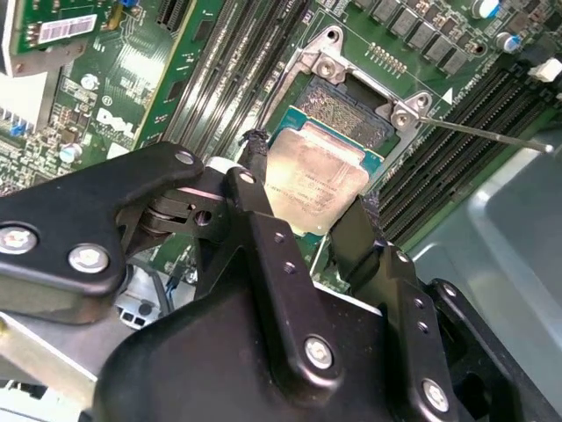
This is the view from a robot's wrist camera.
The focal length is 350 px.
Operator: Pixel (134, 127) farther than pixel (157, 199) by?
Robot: Depth difference is 94 millimeters.
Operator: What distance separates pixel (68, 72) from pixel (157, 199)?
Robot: Straight line: 127 millimeters.
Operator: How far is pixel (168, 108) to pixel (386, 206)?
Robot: It comes to 133 millimeters.
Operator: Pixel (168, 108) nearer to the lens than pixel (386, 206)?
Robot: Yes.
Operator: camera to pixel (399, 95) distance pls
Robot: It's about 174 millimeters away.
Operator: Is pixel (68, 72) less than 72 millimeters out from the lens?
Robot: No.
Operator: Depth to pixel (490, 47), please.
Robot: 160 millimeters or so.
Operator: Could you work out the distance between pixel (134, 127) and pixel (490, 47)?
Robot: I'd say 183 millimeters.
